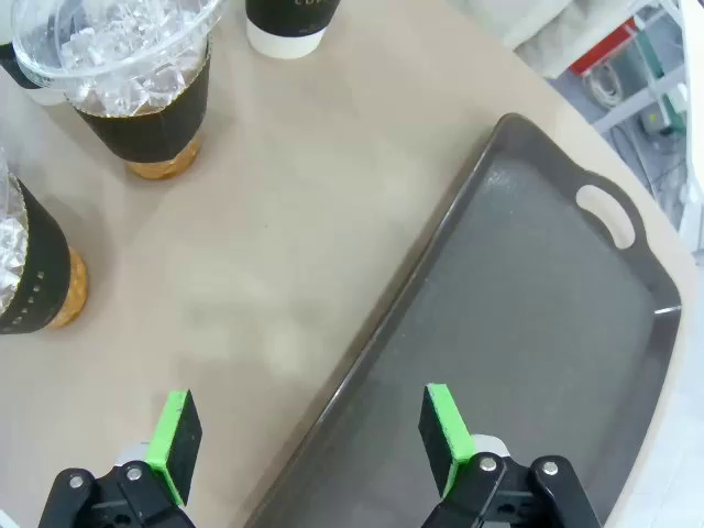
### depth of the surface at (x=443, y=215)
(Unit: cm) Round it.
About 26 cm

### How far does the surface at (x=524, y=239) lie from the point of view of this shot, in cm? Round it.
About 27 cm

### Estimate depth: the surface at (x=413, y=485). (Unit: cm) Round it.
About 23 cm

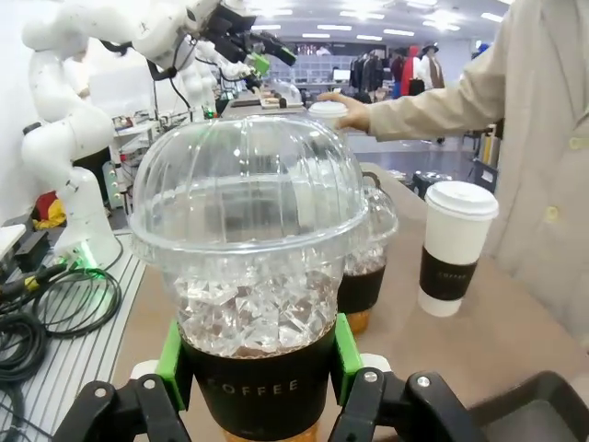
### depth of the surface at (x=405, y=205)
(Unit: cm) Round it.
About 68 cm

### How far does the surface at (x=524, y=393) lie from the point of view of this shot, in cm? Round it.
About 24 cm

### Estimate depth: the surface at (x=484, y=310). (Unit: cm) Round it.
About 36 cm

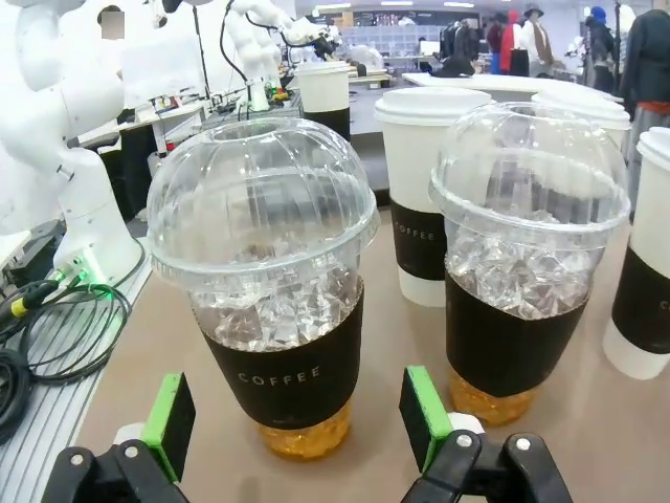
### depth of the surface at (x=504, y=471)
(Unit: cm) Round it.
About 8 cm

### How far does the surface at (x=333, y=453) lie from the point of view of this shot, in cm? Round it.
About 21 cm

